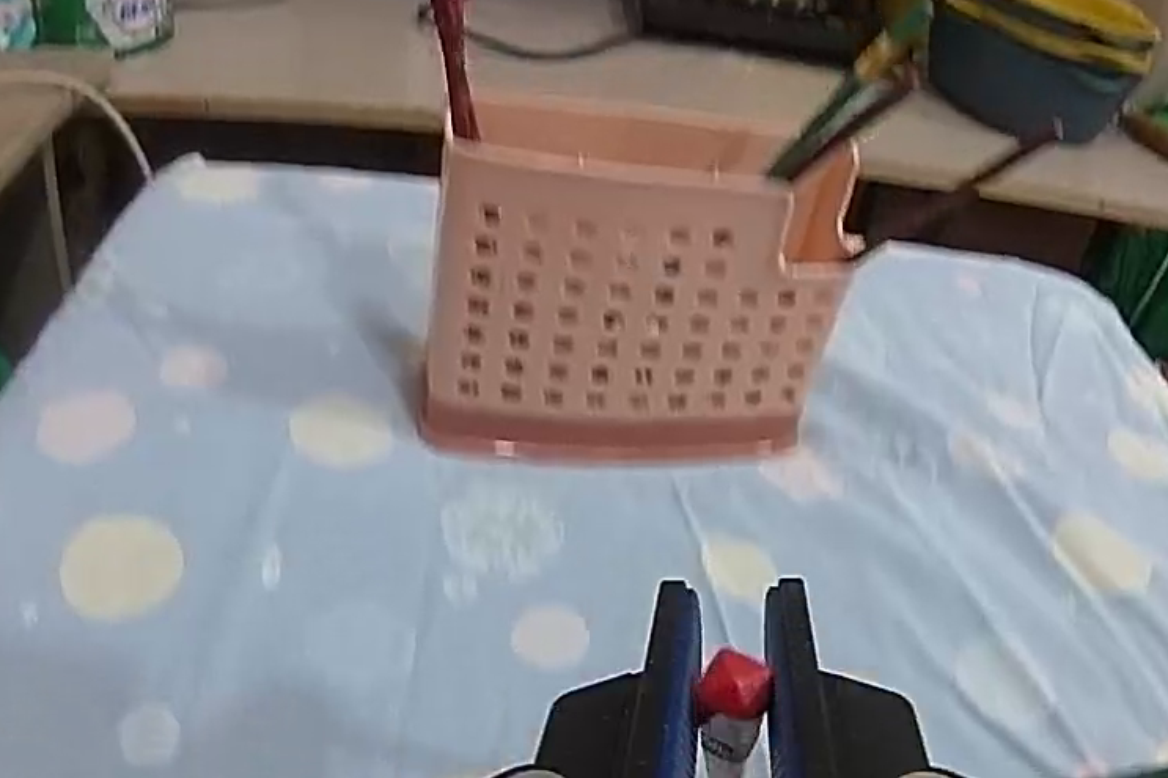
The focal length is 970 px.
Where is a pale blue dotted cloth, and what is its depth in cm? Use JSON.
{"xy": [198, 601], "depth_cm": 31.3}
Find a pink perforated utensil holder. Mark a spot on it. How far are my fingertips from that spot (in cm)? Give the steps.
Where the fingertips would meet: at (729, 607), depth ≈ 13.1 cm
Pink perforated utensil holder: at (635, 296), depth ≈ 39.3 cm
Ahead = object depth − fingertip depth = 39.3 − 13.1 = 26.2 cm
Right of the fingertips ≈ -3.8 cm
Down from the fingertips ≈ -5.9 cm
Distance = √(ahead² + right² + down²) = √(26.2² + (-3.8)² + (-5.9)²) = 27.1 cm
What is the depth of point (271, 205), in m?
0.536
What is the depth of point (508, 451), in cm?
42.0
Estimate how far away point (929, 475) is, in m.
0.482
